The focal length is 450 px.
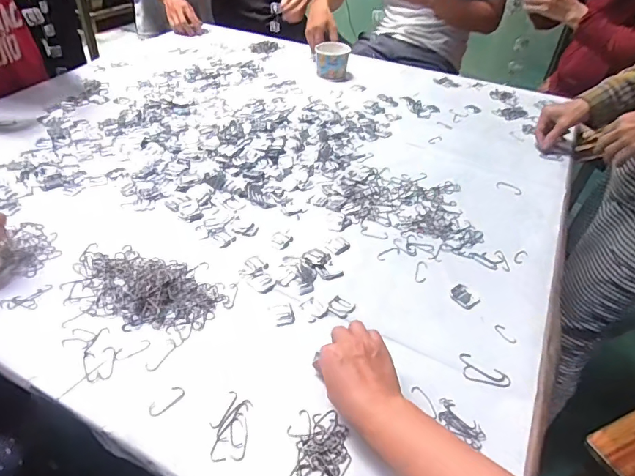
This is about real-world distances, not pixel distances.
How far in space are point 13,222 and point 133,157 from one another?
247 millimetres

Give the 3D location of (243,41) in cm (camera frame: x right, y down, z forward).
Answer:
(-23.8, -62.9, 144.4)

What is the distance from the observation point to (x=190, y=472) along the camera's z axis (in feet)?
1.438

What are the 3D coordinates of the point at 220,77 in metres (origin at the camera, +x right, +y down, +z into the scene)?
(-0.261, -0.427, 1.201)

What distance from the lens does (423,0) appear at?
136.0 cm

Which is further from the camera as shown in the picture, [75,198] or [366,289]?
[75,198]

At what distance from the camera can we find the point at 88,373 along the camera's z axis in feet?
1.677

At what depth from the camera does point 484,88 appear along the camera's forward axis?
1.225 m

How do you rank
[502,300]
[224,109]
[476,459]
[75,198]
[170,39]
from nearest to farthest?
[476,459] < [502,300] < [75,198] < [224,109] < [170,39]

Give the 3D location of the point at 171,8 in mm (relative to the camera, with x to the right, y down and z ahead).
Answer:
(-476, -745, 1453)

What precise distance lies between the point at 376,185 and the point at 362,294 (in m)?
0.281

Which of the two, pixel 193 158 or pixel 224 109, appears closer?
pixel 193 158

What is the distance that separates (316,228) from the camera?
735 millimetres

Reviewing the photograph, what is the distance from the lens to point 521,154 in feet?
3.156

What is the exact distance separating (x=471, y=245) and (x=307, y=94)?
631mm

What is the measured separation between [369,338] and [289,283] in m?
0.183

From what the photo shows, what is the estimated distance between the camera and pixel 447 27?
4.723 ft

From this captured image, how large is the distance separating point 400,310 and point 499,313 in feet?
0.432

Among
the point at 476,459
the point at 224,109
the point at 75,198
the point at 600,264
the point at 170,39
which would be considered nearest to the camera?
the point at 476,459

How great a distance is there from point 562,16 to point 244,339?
1133mm

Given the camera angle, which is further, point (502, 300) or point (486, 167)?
point (486, 167)

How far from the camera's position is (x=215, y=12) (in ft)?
5.763

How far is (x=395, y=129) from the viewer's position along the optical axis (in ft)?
3.370
